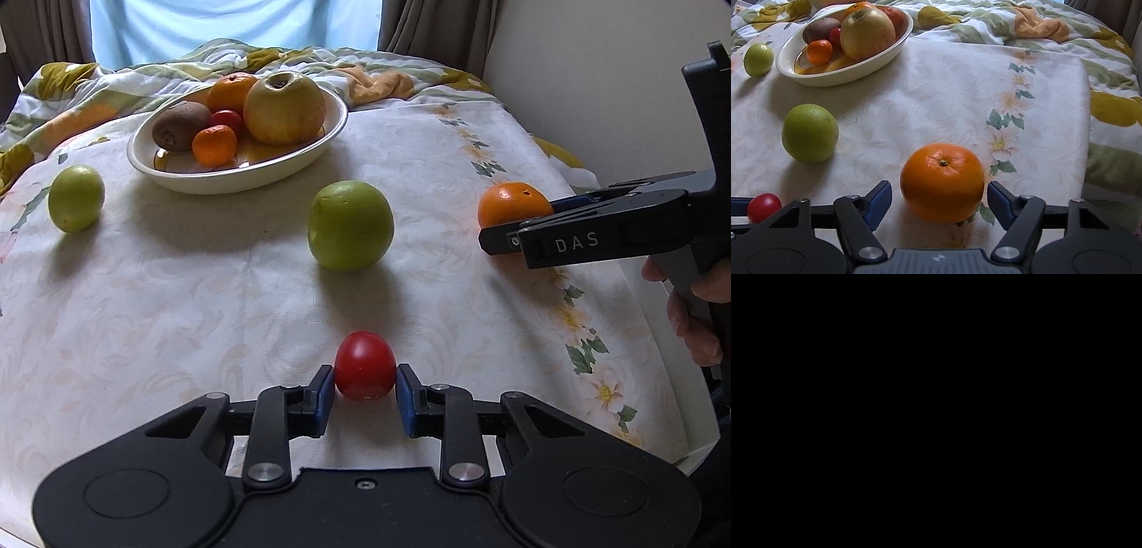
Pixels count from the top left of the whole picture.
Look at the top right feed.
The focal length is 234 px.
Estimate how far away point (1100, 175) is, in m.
0.321
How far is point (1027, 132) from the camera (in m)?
0.210
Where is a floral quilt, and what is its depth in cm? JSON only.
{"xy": [996, 13], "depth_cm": 65.7}
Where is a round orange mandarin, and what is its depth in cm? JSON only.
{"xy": [942, 181], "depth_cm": 12.2}
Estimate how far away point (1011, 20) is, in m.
0.655
